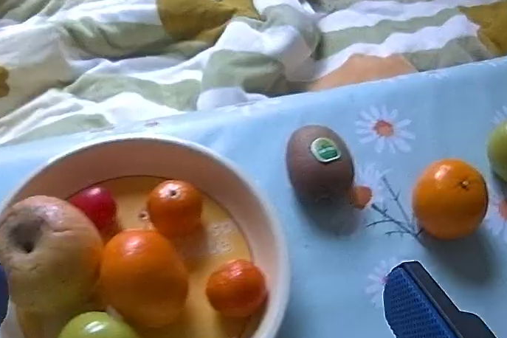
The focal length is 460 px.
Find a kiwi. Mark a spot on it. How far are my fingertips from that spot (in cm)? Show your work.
Where the fingertips would meet: at (197, 250), depth ≈ 13.1 cm
Kiwi: at (318, 156), depth ≈ 31.1 cm
Forward = object depth - fingertip depth = 31.1 - 13.1 = 18.0 cm
Right of the fingertips ≈ 8.4 cm
Down from the fingertips ≈ -1.8 cm
Total distance = √(forward² + right² + down²) = √(18.0² + 8.4² + (-1.8)²) = 19.9 cm
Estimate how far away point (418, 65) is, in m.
0.640
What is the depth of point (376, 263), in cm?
29.1
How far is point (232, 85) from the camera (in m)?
0.563
